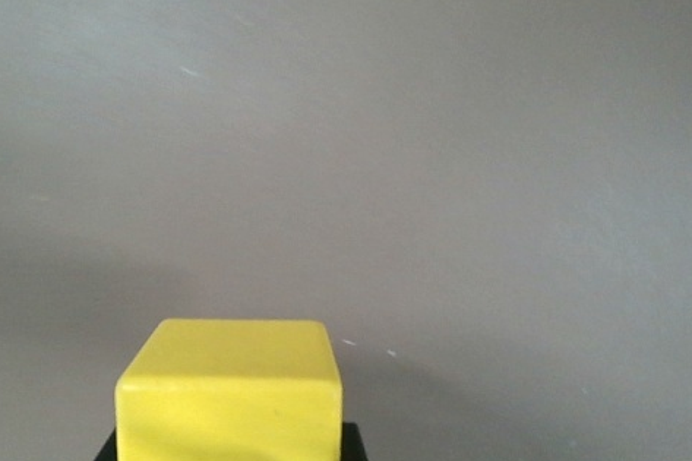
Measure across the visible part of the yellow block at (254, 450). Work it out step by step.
Actual span ≈ 4.9 cm
Opposite edges: (117, 450), (338, 450)
Span in pixels = 338 − 117 = 221 px
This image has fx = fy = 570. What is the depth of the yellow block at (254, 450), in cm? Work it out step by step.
Distance from the camera = focal length × actual span ÷ span in pixels = 570 × 4.9 ÷ 221 = 12.6 cm
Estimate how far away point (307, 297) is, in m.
0.272
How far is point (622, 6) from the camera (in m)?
0.251
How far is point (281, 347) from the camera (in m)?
0.149
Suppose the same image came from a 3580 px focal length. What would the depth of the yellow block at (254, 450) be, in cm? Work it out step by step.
Distance from the camera = focal length × actual span ÷ span in pixels = 3580 × 4.9 ÷ 221 = 79.4 cm
